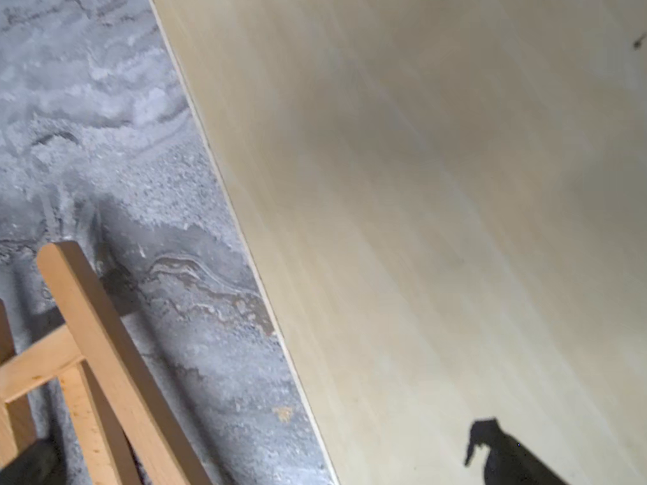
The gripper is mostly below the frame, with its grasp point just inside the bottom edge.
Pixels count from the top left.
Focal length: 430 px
> Current distance from fingertips to the pale wooden board @ (579,236)? Tell me briefly.
approx 13.4 cm
